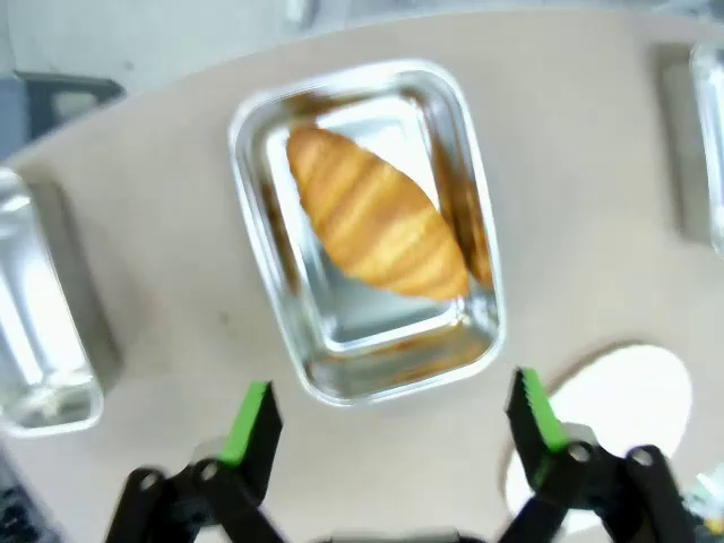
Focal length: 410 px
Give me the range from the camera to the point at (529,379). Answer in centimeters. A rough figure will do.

12 centimeters or so.

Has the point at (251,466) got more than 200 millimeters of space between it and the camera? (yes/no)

No.

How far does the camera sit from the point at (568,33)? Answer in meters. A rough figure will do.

The point at (568,33) sits about 0.25 meters away.

